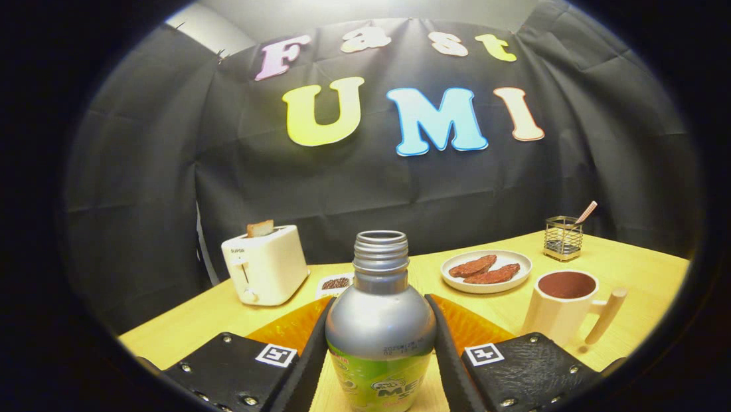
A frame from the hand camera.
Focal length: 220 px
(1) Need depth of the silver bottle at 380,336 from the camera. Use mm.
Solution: 84 mm
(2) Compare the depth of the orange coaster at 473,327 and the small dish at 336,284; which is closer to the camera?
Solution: The orange coaster
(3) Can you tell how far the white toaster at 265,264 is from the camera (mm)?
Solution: 360 mm
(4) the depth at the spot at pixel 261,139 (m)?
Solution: 0.691 m
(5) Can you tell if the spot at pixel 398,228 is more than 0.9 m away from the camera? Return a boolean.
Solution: False
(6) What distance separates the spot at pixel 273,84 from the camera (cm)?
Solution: 70.0 cm
